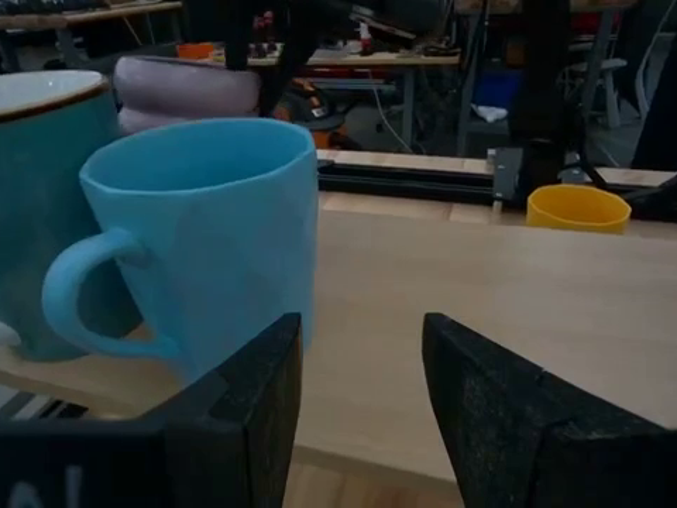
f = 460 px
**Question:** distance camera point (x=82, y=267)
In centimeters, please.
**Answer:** The depth is 13.9cm.

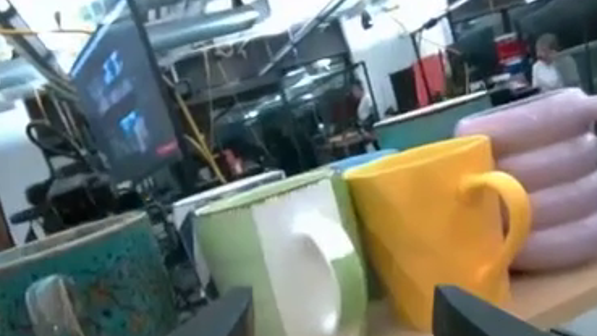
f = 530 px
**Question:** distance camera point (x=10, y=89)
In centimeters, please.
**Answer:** The depth is 435.4cm.

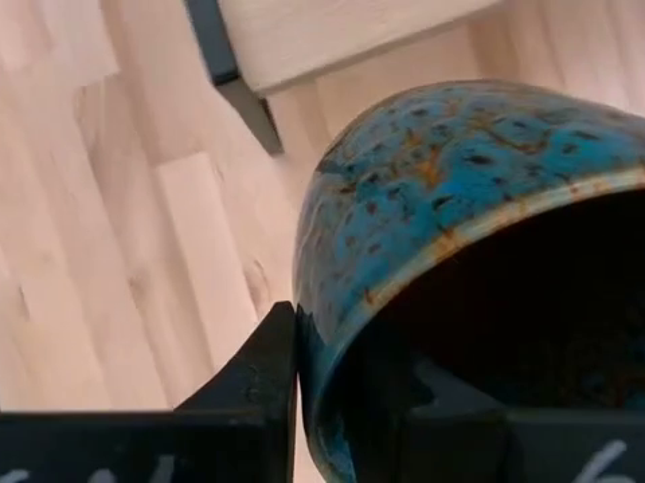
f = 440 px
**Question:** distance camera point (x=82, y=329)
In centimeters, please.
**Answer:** The depth is 33.4cm.

